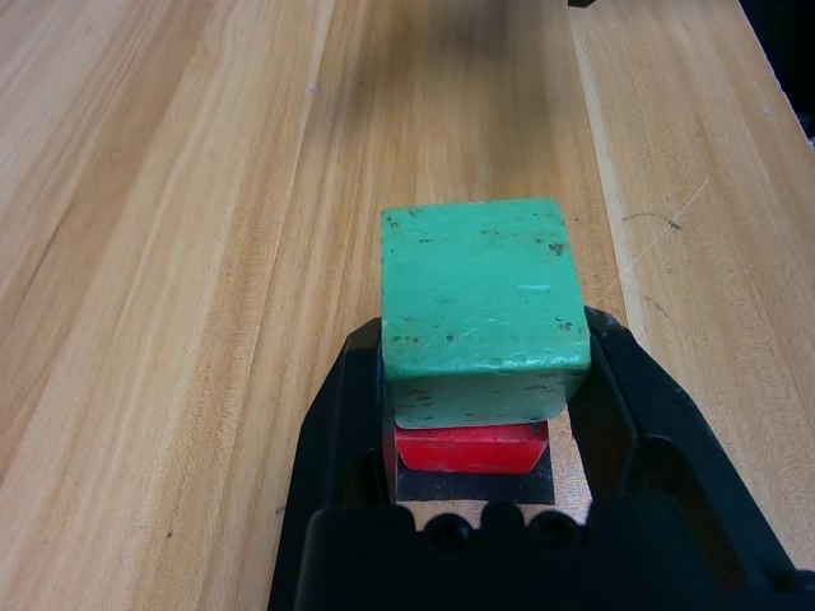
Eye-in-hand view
The real width of the green block @ (485, 331) is roughly 3.8 cm.
In terms of distance to the camera, between the green block @ (485, 331) and the red block @ (511, 448) the larger belongs to the red block.
In the real scene, the red block @ (511, 448) and the green block @ (485, 331) are separated by 5.1 cm, point to point.
